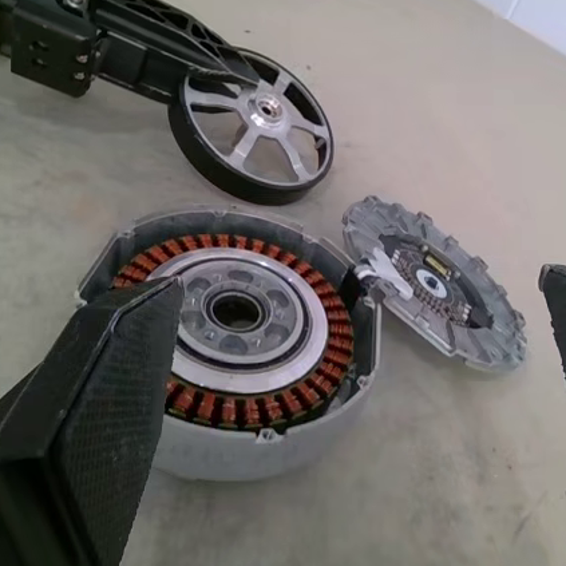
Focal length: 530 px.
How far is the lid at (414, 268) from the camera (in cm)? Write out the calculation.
Physical size ≈ 7.6 cm
Opposite edges: (346, 209), (523, 361)
Apparent size = √((523 - 346)² + (361 - 209)²) = 233 px
Distance = focal length × physical size / apparent size = 530 × 7.6 / 233 = 17.3 cm
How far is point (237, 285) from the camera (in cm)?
14.7
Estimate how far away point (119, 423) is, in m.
0.071
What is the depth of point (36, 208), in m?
0.170
